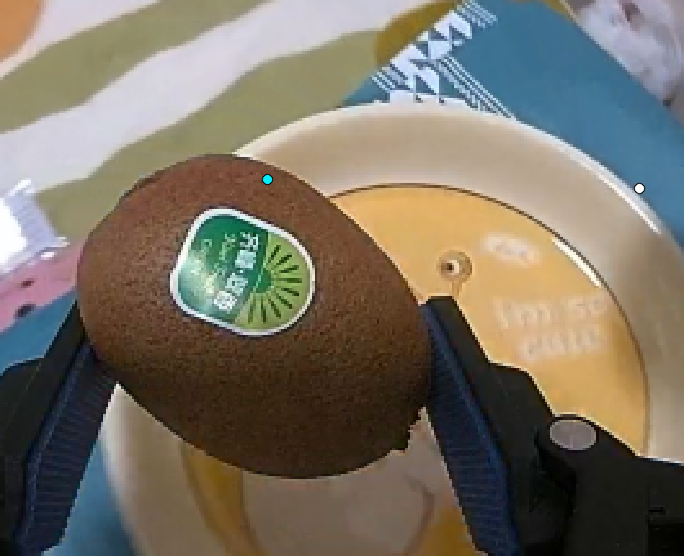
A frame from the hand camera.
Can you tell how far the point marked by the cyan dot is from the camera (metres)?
About 0.105 m
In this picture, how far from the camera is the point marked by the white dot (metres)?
About 0.262 m
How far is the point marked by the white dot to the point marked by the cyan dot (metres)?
About 0.213 m
